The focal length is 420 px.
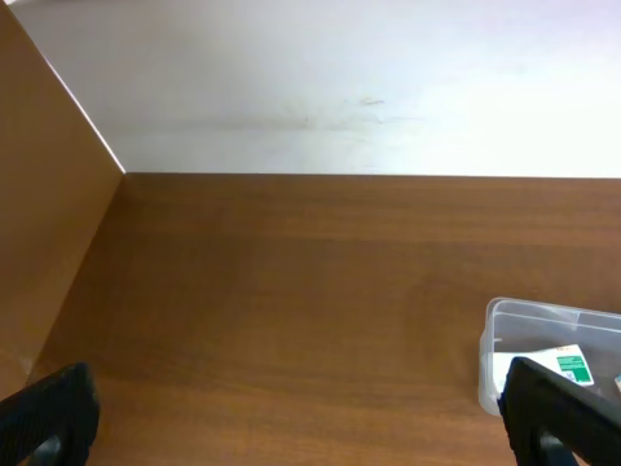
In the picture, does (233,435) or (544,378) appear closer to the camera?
(544,378)

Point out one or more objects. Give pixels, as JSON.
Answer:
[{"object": "container", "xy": [497, 339]}]

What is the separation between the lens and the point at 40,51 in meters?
0.678

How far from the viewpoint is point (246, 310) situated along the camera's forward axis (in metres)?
0.683

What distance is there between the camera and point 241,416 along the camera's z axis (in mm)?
588

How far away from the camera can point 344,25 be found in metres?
0.583

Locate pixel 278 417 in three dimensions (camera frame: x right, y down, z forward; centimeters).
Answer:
(-4.4, 25.7, 58.2)

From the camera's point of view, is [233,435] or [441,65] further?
[441,65]

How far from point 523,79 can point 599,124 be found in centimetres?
16.3

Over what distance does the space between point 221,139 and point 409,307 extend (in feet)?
1.496

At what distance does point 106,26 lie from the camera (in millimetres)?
628

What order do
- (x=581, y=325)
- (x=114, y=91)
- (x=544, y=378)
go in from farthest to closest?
(x=114, y=91), (x=581, y=325), (x=544, y=378)

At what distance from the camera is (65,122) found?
74.0cm

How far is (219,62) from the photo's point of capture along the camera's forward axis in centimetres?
65.8

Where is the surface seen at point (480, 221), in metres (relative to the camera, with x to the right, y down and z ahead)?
(0.294, -0.019, 0.731)

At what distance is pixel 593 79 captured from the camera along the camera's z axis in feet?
1.986

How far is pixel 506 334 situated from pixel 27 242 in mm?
747

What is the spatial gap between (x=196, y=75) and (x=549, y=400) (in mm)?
707
